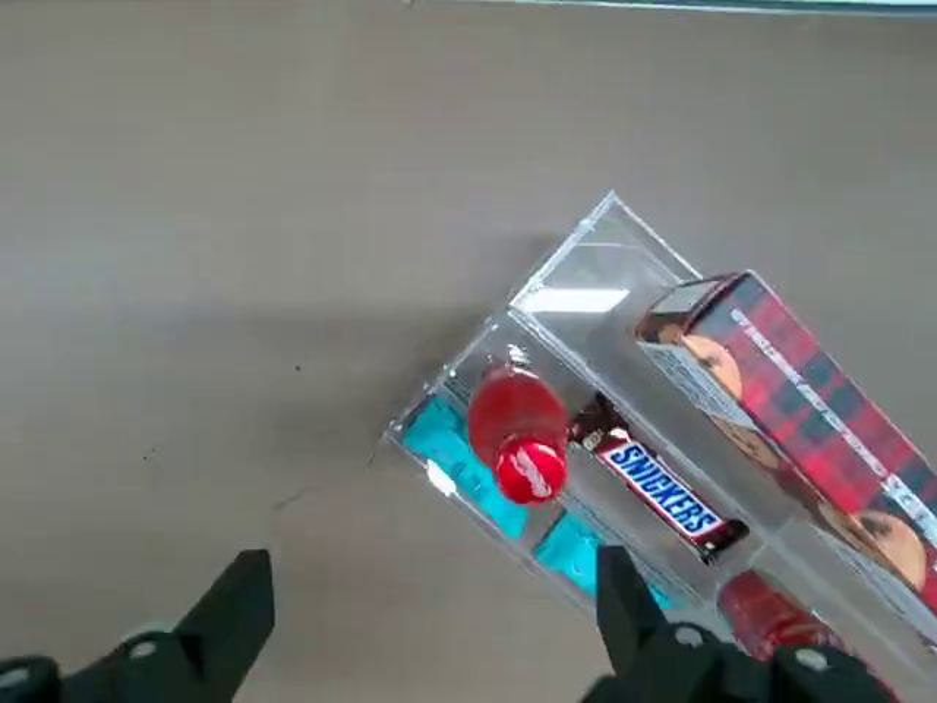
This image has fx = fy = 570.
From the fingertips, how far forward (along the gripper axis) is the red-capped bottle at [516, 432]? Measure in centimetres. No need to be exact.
around 7 centimetres
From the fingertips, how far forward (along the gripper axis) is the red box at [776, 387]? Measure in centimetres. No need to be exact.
around 9 centimetres
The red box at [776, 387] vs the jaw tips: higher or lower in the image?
higher
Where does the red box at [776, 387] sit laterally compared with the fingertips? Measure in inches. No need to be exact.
5 inches to the right
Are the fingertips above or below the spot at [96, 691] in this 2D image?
above
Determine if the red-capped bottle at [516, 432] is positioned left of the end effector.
no
